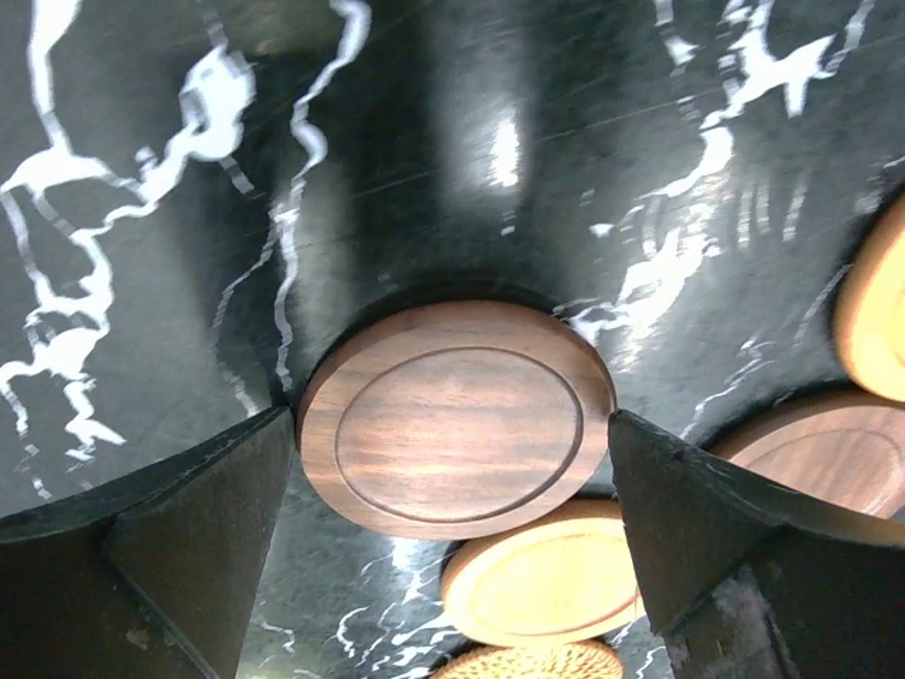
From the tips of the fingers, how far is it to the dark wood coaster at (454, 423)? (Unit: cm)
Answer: 0.3
